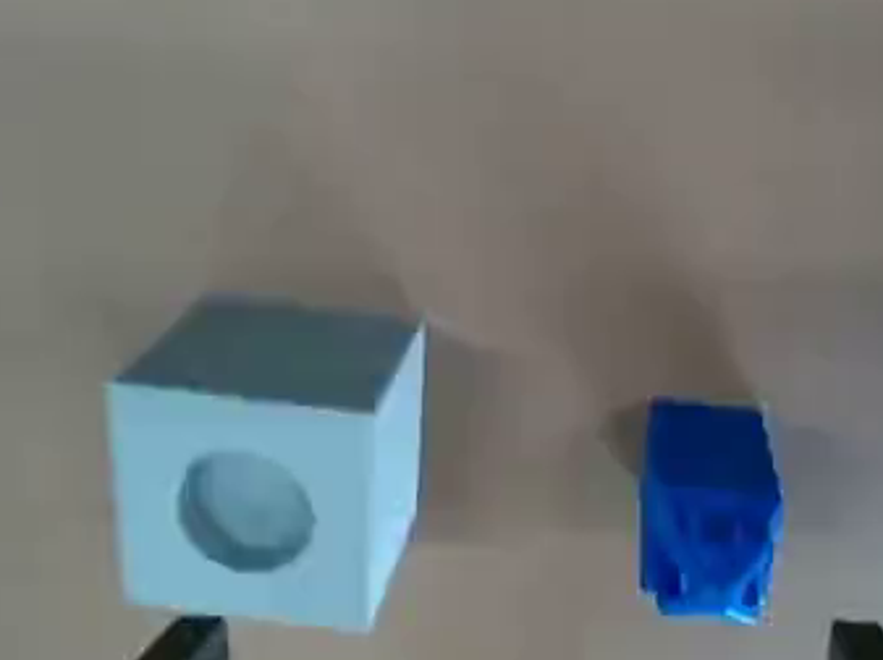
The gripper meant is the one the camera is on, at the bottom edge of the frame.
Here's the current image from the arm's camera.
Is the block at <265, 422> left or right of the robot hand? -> left
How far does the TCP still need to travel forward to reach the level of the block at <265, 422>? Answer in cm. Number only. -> 18.2
